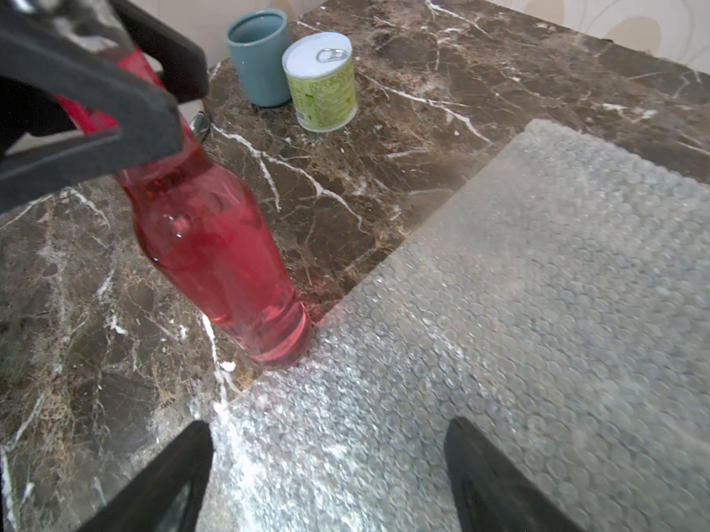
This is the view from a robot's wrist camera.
On the horizontal axis of the image, the gripper is positioned relative to the green can at (321, 83) on the right.
Of the two objects the wine bottle at (208, 248) and the grey-blue cup at (258, 58), the farther one from the fingertips is the grey-blue cup.
the bubble wrap at (549, 299) is the destination; in depth from the camera, the grey-blue cup at (258, 58) goes closer
the wine bottle at (208, 248) is the destination; in depth from the camera, the green can at (321, 83) goes closer
The horizontal direction the bubble wrap at (549, 299) must move in the image to reach the wine bottle at (208, 248) is left.
Vertical direction in the photo, the bubble wrap at (549, 299) to the green can at (321, 83): up.
